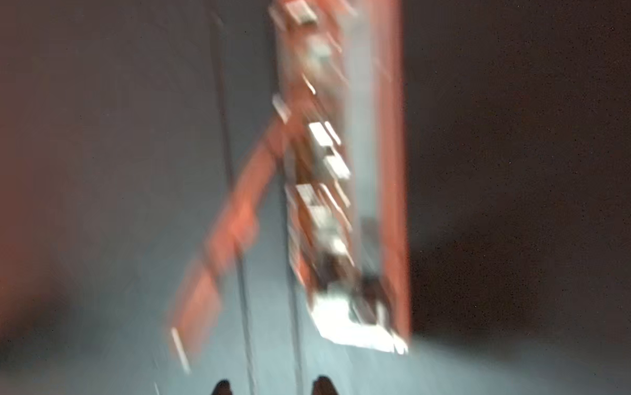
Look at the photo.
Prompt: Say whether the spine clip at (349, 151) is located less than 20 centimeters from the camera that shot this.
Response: Yes

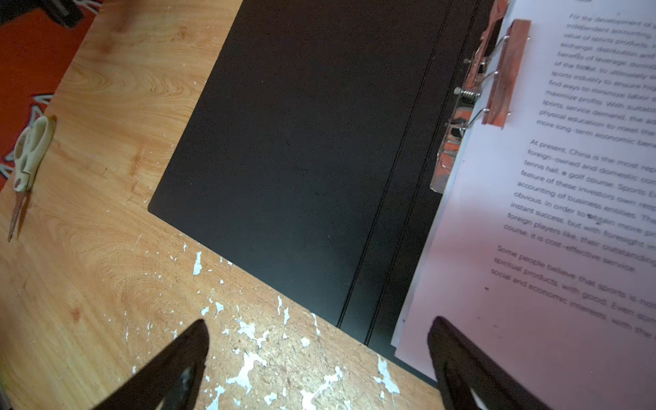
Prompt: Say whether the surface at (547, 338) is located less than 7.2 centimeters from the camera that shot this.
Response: No

